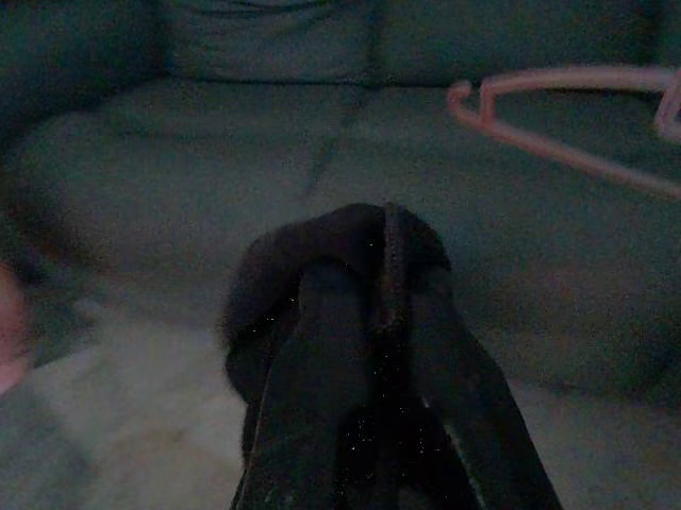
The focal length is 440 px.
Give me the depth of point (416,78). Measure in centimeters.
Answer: 86.5
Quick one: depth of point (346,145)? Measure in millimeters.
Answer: 624
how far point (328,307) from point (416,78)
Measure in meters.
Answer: 0.887
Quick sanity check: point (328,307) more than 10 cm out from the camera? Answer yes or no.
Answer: No.
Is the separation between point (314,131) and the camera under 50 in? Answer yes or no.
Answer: Yes.
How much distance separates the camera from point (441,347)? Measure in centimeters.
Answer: 6.4
